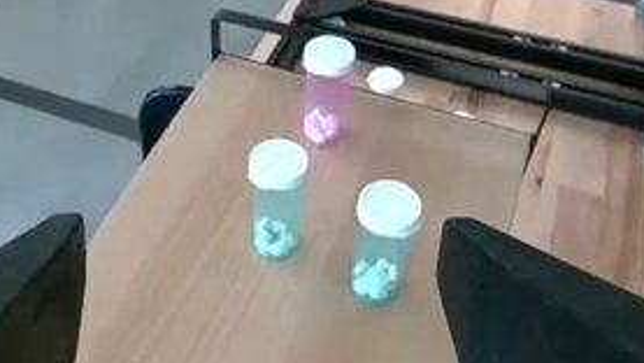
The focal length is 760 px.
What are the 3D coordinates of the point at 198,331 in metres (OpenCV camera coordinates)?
(-0.058, 0.069, 0.350)

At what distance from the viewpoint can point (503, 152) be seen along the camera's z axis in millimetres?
439

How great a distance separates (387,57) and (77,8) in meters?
1.586

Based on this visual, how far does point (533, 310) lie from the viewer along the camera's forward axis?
0.089m

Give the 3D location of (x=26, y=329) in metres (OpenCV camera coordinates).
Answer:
(-0.031, 0.015, 0.076)

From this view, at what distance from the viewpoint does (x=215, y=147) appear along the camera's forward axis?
0.426 m

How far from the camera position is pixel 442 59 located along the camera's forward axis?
2.323 ft

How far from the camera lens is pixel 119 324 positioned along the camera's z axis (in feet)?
1.144

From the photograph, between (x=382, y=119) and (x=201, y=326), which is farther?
(x=382, y=119)

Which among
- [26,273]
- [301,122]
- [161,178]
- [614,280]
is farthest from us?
[614,280]

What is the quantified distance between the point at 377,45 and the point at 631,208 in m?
0.252

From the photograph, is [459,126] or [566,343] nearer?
[566,343]

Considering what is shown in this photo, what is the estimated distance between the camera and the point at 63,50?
1924mm

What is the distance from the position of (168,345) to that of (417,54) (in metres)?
0.439

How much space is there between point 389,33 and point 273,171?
0.418 m

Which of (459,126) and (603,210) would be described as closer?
(459,126)

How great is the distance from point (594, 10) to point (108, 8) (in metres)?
1.585

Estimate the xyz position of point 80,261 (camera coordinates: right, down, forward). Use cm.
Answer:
(-3.3, 1.1, 9.9)

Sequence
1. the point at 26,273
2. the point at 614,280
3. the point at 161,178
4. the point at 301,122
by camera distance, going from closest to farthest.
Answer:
1. the point at 26,273
2. the point at 161,178
3. the point at 301,122
4. the point at 614,280

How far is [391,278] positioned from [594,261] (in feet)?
0.891

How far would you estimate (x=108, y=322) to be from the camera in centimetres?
34.9

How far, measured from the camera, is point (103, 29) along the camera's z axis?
1.995 metres

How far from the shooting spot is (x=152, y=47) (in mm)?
1954
